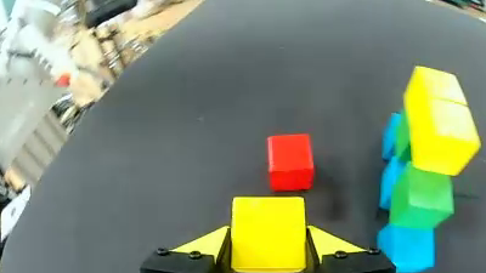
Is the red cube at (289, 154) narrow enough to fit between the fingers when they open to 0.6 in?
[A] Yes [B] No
B
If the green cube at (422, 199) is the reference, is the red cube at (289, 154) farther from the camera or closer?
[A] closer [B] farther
B
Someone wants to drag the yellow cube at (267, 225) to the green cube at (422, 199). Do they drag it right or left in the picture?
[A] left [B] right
B
